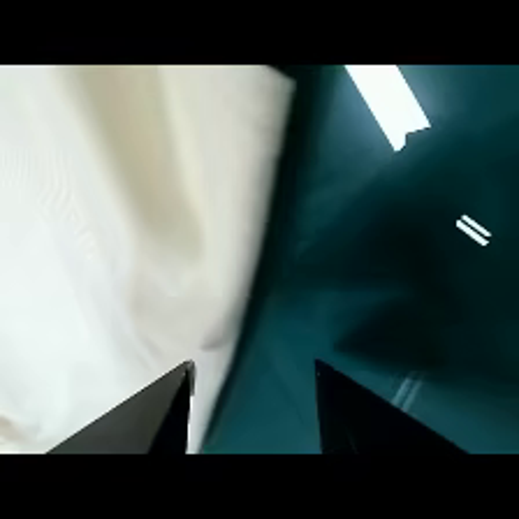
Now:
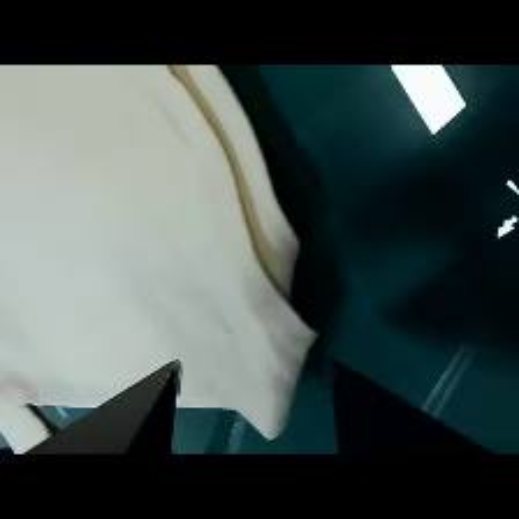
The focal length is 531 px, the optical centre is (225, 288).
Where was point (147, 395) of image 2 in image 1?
on the gripper
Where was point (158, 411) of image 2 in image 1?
on the gripper
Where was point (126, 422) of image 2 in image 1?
on the gripper
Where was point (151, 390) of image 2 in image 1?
on the gripper
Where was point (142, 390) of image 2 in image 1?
on the gripper
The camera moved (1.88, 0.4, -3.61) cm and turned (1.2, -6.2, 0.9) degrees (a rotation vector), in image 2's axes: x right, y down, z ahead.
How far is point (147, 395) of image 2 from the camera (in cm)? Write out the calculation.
In image 1: it moves with the camera, so can't triangulate
Depth by eye ≈ 16.4 cm
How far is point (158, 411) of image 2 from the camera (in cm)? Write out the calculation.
In image 1: it moves with the camera, so can't triangulate
Depth by eye ≈ 17.0 cm
